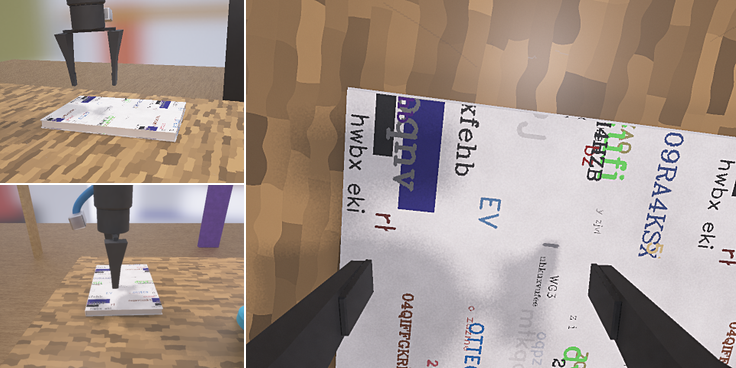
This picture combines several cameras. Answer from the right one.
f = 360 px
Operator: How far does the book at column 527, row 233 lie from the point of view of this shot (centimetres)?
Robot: 16.7 centimetres or so.
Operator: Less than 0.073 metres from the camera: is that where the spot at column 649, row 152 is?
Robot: no
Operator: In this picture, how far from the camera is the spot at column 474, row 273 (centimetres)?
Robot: Close to 17.1 centimetres.
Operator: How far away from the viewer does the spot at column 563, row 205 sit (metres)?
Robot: Roughly 0.166 metres.
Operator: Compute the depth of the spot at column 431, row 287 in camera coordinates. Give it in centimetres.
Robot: Close to 17.1 centimetres.
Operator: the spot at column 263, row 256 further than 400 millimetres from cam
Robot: no
